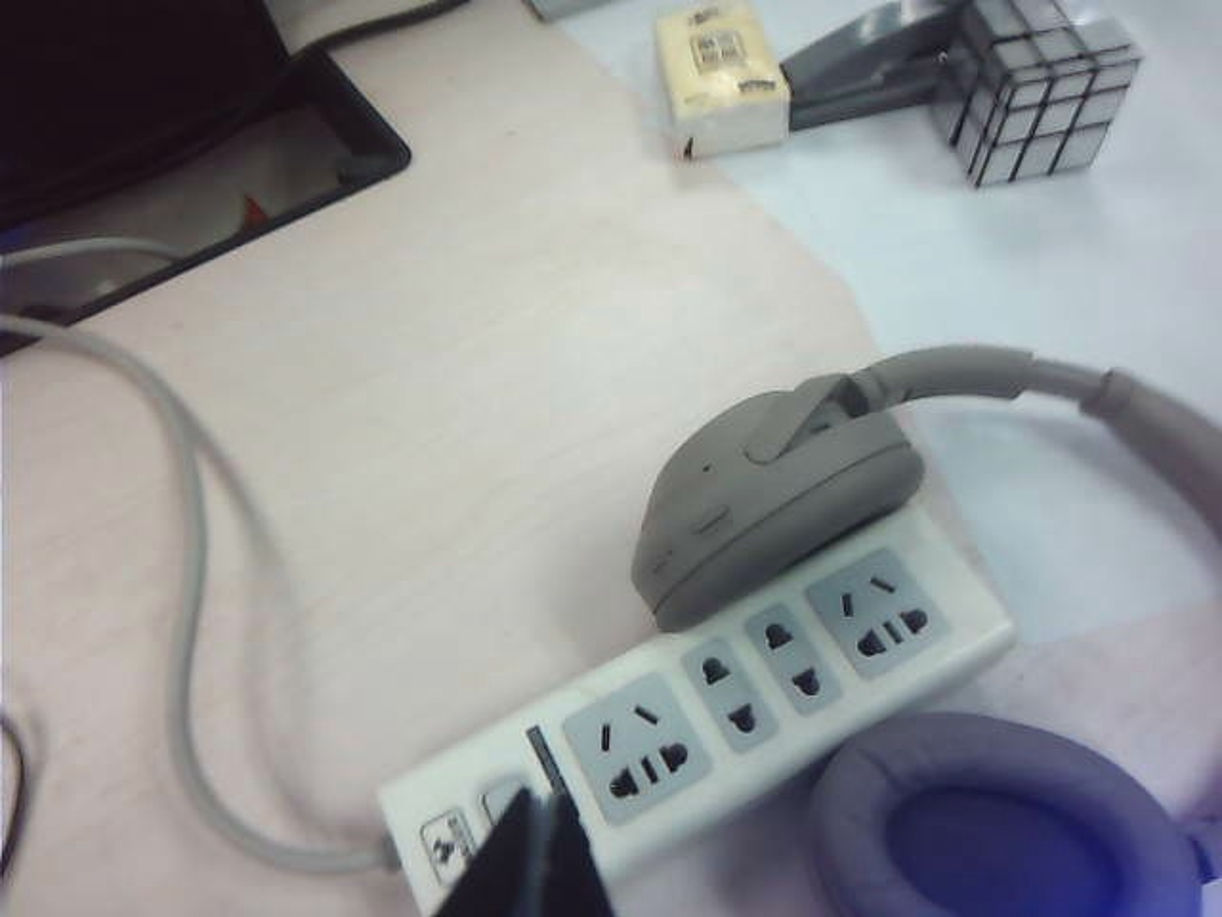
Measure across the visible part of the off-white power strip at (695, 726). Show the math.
True span ≈ 19.2 cm
Endpoints: (410, 882), (975, 574)
Span in pixels = √((975 - 410)² + (882 - 574)²) = 643 px
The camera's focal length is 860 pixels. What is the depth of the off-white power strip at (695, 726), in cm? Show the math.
Distance = focal length · true span / span in pixels = 860 · 19.2 / 643 = 25.7 cm
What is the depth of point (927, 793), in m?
0.247
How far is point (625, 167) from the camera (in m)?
0.423
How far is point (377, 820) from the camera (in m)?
0.279
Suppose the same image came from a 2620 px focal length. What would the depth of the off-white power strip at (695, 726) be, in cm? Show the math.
Distance = focal length · true span / span in pixels = 2620 · 19.2 / 643 = 78.2 cm
